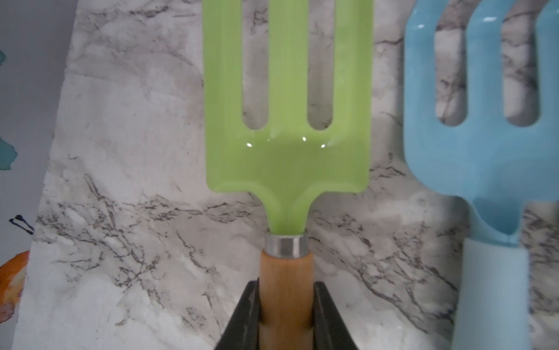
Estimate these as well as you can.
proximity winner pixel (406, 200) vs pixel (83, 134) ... Pixel (406, 200)
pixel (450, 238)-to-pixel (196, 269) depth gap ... 2.5 centimeters
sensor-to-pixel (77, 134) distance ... 13.6 centimeters
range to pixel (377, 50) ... 9.7 centimeters
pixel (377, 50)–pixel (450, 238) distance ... 9.0 centimeters
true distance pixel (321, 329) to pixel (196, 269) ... 8.2 centimeters
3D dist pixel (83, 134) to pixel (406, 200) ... 20.5 centimeters
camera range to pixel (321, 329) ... 6.2 centimeters
